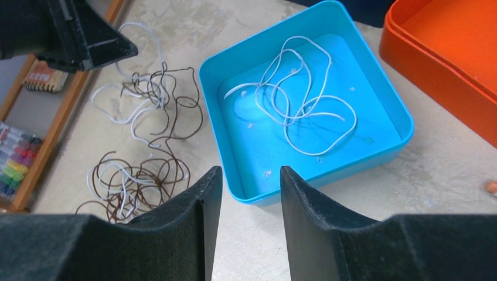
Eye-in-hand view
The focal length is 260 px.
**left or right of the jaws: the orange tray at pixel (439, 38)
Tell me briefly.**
Right.

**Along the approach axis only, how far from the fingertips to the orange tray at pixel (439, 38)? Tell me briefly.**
It's 19.3 cm.

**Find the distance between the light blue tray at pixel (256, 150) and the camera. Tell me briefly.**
31.8 cm.

